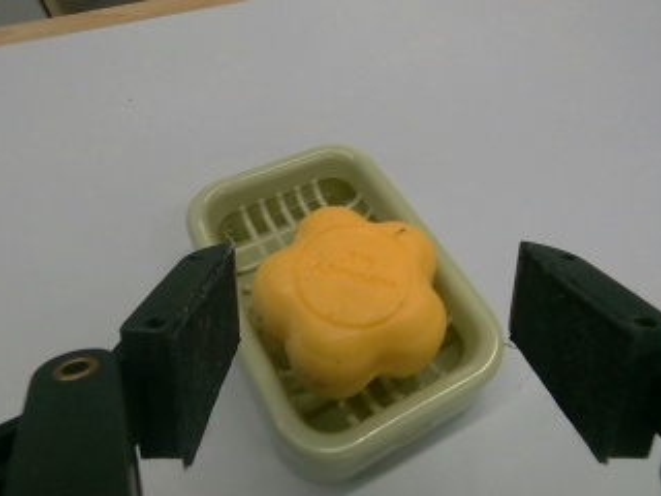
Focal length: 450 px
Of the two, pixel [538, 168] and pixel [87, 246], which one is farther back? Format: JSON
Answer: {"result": "pixel [538, 168]"}
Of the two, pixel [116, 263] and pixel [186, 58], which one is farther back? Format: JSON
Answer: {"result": "pixel [186, 58]"}
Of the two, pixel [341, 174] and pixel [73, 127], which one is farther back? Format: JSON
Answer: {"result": "pixel [73, 127]"}
